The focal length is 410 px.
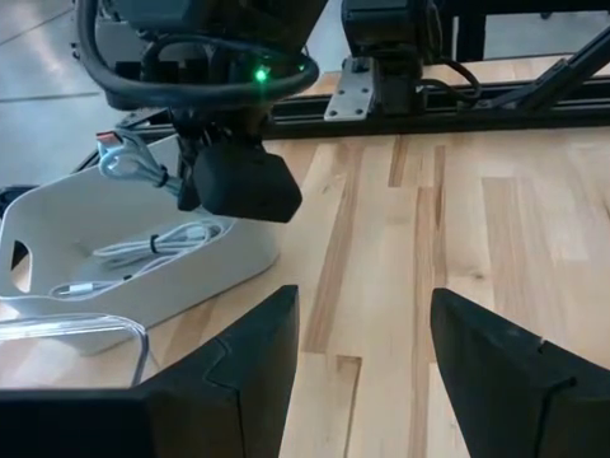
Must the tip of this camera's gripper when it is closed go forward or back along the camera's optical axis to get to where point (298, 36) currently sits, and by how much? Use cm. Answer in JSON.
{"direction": "forward", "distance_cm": 9.7}

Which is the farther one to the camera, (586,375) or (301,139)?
(301,139)

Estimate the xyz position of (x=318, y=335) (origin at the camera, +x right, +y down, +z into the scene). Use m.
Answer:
(0.011, 0.080, 0.308)

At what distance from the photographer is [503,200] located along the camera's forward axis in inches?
14.73

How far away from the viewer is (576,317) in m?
0.269

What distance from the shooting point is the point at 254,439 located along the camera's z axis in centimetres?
6.9

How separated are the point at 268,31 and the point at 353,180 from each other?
264 millimetres

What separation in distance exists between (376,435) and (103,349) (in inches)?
9.28

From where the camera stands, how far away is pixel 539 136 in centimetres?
43.7

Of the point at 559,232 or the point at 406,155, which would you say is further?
the point at 406,155

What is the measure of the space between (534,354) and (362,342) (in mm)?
236

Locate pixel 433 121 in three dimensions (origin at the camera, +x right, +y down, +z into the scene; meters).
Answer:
(0.150, -0.124, 0.468)

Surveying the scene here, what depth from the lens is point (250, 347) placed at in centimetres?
7.2

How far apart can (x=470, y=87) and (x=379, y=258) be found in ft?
0.933

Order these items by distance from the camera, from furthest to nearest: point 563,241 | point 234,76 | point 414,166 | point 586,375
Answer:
point 414,166 > point 563,241 > point 234,76 > point 586,375

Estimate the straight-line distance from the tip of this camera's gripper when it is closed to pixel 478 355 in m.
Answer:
0.037

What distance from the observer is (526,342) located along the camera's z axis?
71mm

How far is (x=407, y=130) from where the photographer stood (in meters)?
0.482

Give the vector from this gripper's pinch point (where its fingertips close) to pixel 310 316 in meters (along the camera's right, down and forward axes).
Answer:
(-0.011, 0.048, 0.214)

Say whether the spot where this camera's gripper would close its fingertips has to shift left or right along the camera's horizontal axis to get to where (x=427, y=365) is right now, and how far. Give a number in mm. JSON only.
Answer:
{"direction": "right", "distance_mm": 66}

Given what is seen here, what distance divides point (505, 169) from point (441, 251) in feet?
0.438

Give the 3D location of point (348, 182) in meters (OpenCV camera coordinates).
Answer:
(0.048, -0.050, 0.445)

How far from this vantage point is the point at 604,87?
17.13 inches

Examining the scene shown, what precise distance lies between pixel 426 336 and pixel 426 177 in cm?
19.3

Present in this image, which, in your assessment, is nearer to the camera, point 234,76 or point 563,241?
point 234,76

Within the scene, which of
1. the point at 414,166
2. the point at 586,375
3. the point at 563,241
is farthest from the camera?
the point at 414,166

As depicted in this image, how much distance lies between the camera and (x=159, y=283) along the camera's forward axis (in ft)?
1.035
